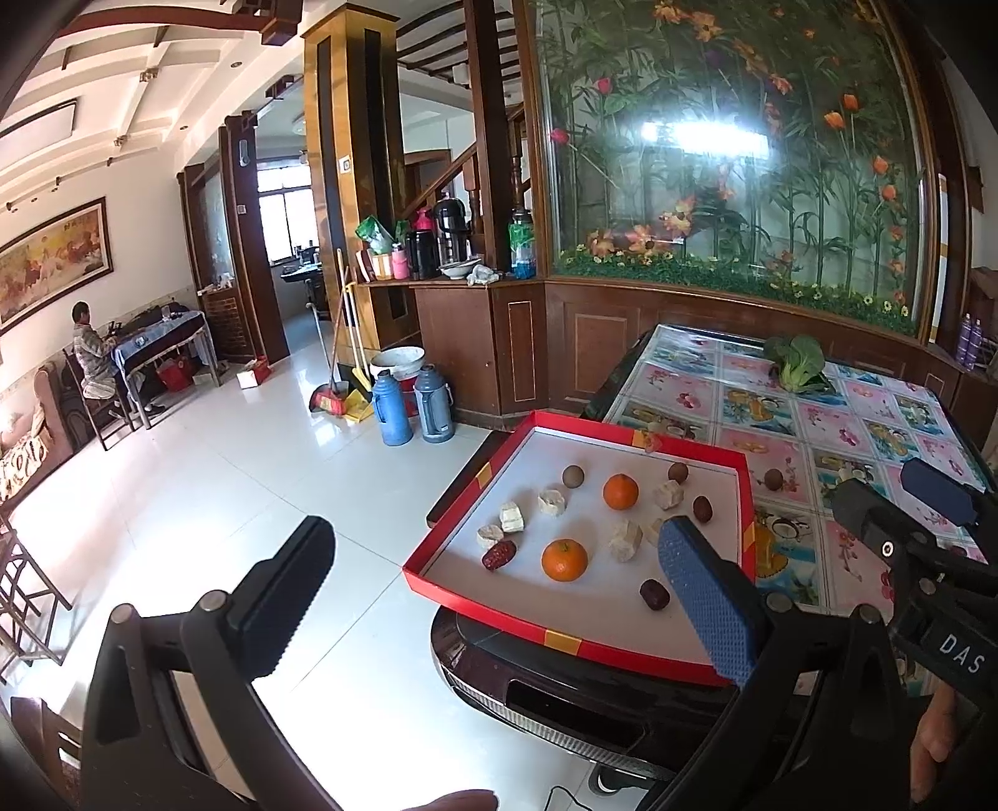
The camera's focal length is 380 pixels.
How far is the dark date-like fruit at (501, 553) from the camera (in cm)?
31.0
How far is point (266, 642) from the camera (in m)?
0.061
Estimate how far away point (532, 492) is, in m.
0.372
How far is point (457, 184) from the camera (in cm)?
184.0
